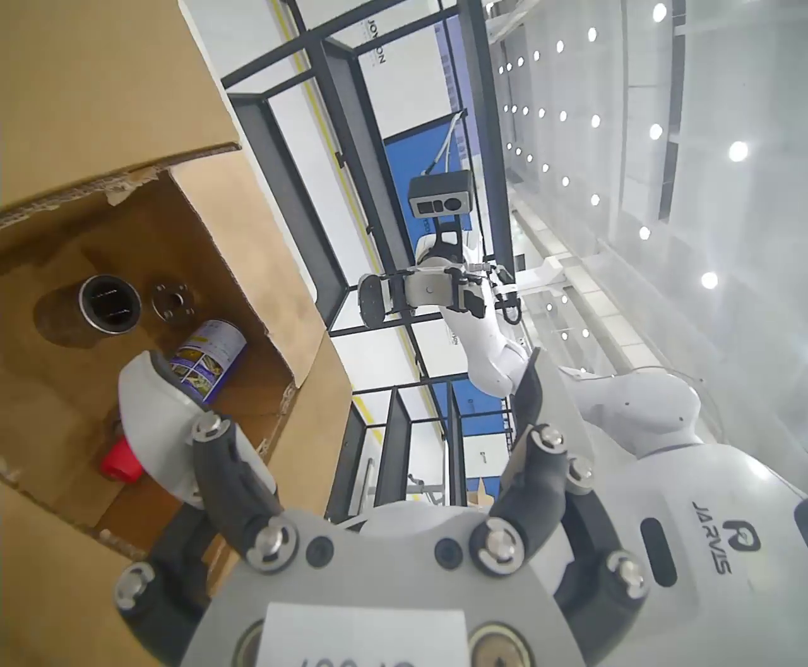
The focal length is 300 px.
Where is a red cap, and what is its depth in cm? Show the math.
Pixel: (121, 463)
Endpoints: (109, 451), (142, 474)
Span in pixels = √((142 − 109)² + (474 − 451)²) = 40 px
Actual span ≈ 3.4 cm
Distance = focal length × actual span / span in pixels = 300 × 3.4 / 40 = 25.5 cm
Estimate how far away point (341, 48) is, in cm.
76.8
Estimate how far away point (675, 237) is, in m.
4.19
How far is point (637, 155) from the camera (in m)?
4.15
